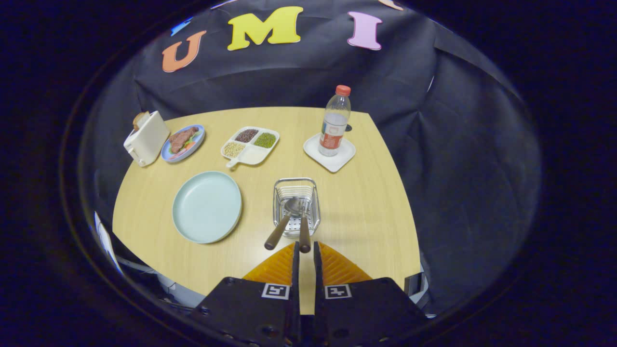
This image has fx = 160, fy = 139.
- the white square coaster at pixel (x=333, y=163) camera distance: 42.8 cm.
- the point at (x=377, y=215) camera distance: 33.5 cm.
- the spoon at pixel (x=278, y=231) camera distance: 19.1 cm.
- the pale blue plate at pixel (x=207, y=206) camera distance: 31.2 cm.
